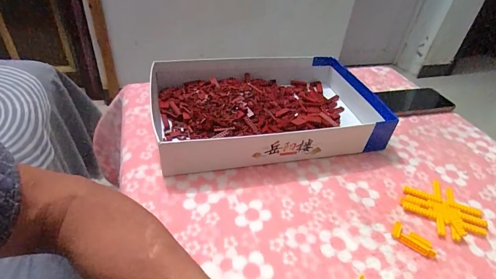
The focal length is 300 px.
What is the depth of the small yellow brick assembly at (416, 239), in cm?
35.3
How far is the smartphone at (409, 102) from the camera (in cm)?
61.1
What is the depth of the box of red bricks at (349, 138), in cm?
51.0
